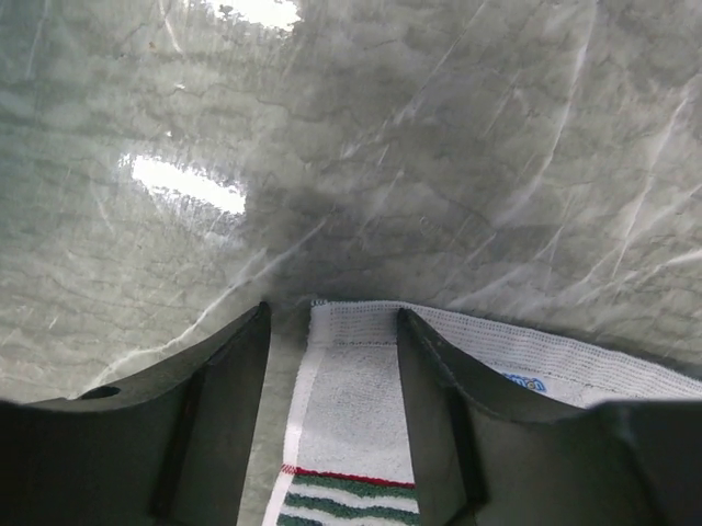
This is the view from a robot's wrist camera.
The real-world distance between the spot at pixel (321, 437) and the spot at pixel (552, 93) is approximately 15.1 cm.
The spot at pixel (183, 118) and the spot at pixel (436, 385) sit about 10.0 cm from each other.
The photo places the spot at pixel (436, 385) at a depth of 8.2 cm.
